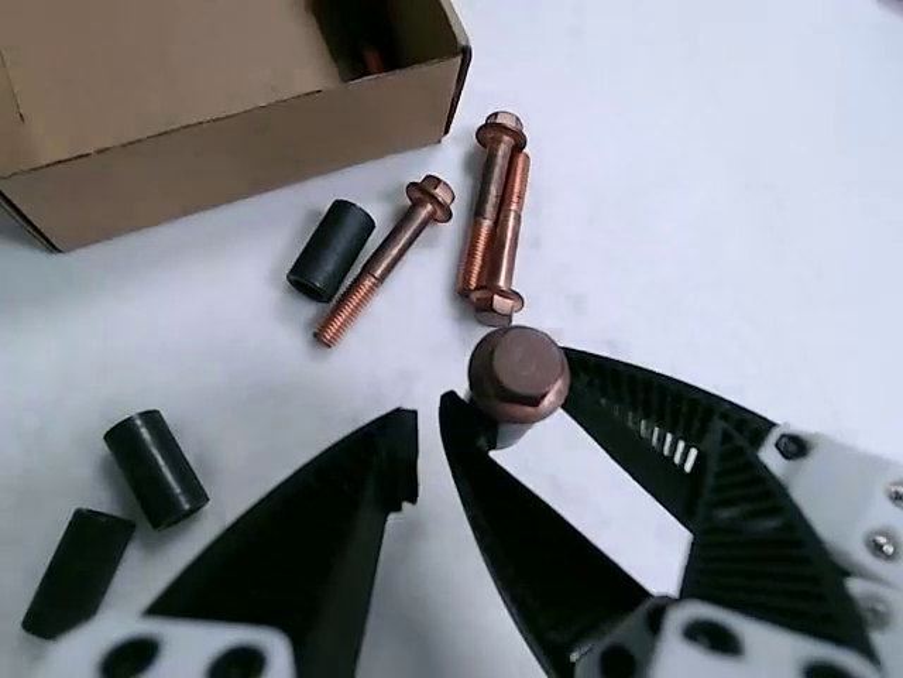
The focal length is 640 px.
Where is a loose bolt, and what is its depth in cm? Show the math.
Location: (384, 259)
Edges: (351, 325), (443, 179)
Size in the image = √((443 − 351)² + (325 − 179)²) = 173 px
Actual size ≈ 6.3 cm
Distance = focal length × actual size ÷ size in the image = 640 × 6.3 ÷ 173 = 23.3 cm
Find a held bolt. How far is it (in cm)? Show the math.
Location: (518, 373)
Edges: (493, 330), (539, 420)
Size in the image = √((539 − 493)² + (420 − 330)²) = 101 px
Actual size ≈ 2.0 cm
Distance = focal length × actual size ÷ size in the image = 640 × 2.0 ÷ 101 = 12.7 cm
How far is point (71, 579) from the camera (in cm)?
18.1
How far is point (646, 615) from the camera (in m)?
0.08
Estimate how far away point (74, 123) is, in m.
0.23
